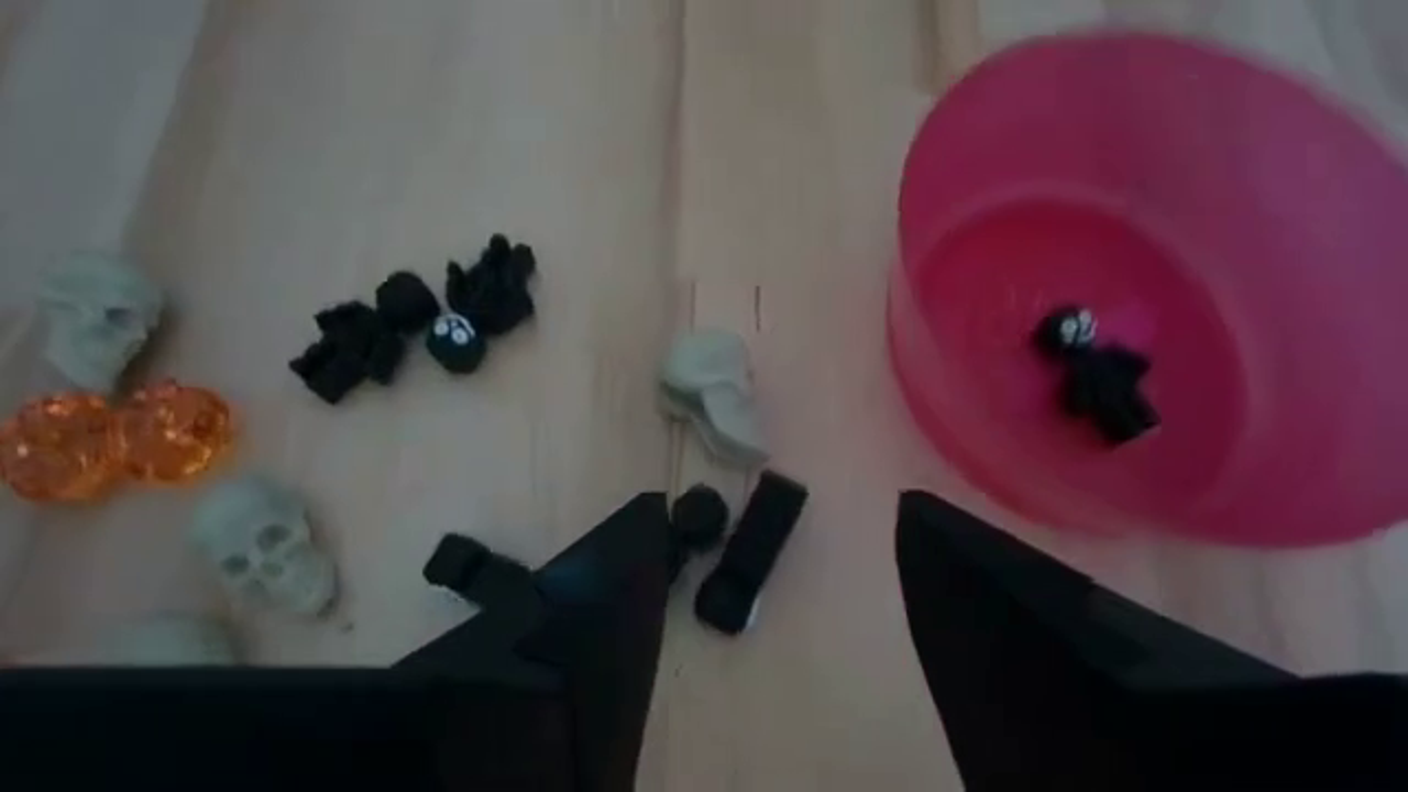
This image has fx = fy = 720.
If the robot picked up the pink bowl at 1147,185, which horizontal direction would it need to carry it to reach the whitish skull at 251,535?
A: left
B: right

A

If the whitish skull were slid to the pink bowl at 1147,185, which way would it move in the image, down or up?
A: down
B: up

B

